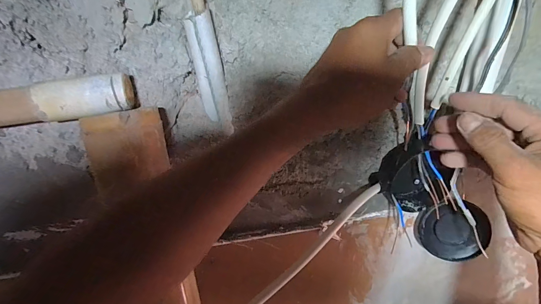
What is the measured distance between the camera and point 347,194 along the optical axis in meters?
0.366

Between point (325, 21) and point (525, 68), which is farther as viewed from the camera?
point (525, 68)

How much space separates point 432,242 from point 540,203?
0.211m

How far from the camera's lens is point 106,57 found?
276 millimetres

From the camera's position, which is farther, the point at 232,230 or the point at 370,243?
the point at 370,243

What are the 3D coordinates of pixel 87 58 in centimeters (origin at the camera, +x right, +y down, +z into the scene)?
(-17.5, -8.9, 27.3)

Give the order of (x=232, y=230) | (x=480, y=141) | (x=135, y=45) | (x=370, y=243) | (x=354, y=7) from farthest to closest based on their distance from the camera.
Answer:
(x=370, y=243), (x=232, y=230), (x=354, y=7), (x=135, y=45), (x=480, y=141)

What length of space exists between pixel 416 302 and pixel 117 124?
531 mm

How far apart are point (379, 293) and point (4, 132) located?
524 millimetres

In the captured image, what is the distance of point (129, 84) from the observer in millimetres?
263

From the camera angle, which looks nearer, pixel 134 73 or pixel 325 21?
pixel 134 73

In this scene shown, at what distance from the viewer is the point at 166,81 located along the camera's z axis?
0.989ft

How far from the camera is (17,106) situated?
248 millimetres

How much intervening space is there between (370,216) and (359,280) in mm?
121

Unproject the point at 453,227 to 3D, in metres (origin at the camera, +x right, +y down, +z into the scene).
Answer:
(0.242, 0.101, 0.379)

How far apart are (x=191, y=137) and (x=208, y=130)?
2.0cm

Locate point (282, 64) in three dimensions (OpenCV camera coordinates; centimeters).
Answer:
(1.3, -9.6, 31.4)

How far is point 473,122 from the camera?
0.777 ft

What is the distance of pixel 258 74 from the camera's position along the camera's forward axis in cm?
30.9

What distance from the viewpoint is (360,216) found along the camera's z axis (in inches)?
15.09

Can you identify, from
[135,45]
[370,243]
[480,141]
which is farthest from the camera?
[370,243]

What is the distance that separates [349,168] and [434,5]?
21.4cm

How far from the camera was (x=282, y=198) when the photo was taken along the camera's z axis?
0.354 metres
